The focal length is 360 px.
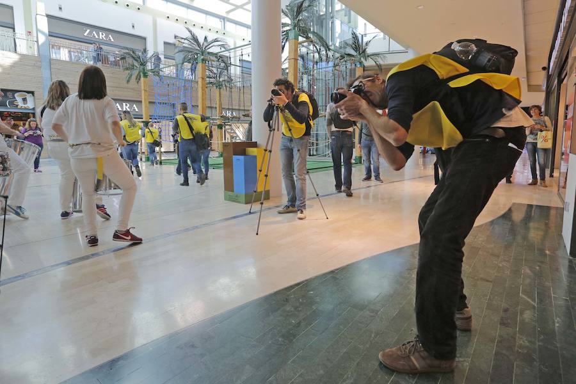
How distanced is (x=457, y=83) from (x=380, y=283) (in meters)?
1.44

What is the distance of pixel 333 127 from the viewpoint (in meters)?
6.26

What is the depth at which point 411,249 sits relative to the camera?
123 inches

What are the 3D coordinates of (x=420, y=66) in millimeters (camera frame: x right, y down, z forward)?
(510, -483, 1396)

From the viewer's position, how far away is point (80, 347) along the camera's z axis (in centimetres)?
169

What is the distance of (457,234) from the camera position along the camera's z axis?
4.57 feet

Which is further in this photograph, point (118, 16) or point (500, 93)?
point (118, 16)

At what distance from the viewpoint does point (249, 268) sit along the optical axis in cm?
268

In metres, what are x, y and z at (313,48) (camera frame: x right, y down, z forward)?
(1.05, -5.93, 15.07)

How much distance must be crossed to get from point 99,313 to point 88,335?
0.23m

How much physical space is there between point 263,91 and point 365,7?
4.29 meters

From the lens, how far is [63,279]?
2.48m

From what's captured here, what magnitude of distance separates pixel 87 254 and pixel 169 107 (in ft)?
60.0

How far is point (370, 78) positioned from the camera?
1541 millimetres

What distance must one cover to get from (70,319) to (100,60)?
20922 millimetres

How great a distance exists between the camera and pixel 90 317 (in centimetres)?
196

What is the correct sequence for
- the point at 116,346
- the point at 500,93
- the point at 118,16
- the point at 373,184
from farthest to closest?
the point at 118,16
the point at 373,184
the point at 116,346
the point at 500,93

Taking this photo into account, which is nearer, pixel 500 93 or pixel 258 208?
pixel 500 93

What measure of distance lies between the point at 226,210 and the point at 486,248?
9.87 ft

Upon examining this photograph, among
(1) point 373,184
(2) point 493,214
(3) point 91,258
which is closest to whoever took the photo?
(3) point 91,258

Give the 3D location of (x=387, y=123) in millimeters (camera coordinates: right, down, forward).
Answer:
(355, -245, 1296)

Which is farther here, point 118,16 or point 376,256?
point 118,16

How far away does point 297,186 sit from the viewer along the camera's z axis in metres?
4.48
